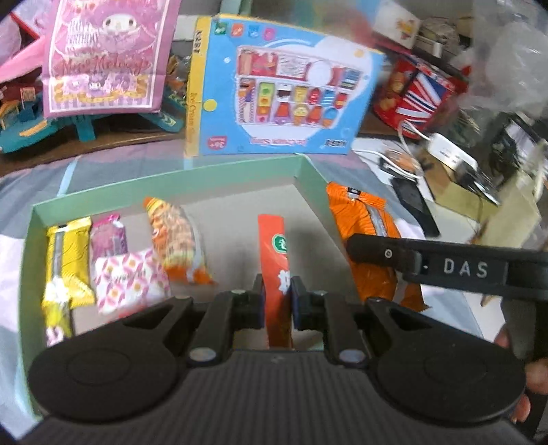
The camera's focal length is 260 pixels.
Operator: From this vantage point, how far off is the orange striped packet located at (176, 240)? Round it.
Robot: about 22 centimeters
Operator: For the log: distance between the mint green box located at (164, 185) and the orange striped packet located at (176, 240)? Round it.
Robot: about 10 centimeters
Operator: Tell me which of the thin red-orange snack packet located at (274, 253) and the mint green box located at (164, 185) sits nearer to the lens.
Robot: the thin red-orange snack packet
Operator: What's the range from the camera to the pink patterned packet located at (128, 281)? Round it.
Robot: about 22 centimeters
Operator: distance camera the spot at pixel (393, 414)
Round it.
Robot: about 4 centimeters
